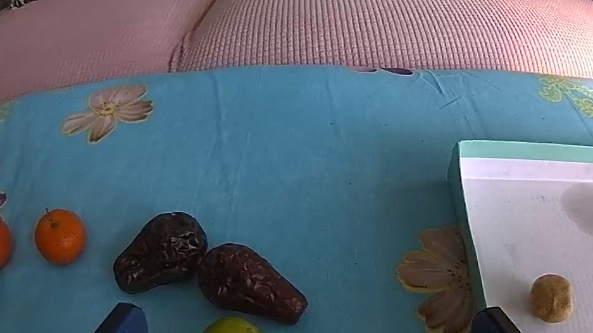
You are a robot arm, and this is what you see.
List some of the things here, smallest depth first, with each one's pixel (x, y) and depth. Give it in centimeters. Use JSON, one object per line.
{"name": "brown round fruit", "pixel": [551, 295], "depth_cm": 16.0}
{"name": "dark brown dried fruit", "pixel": [232, 277], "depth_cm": 17.7}
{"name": "dark brown dried fruit", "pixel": [170, 248], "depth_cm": 18.9}
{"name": "brown round fruit", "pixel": [60, 236], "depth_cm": 20.0}

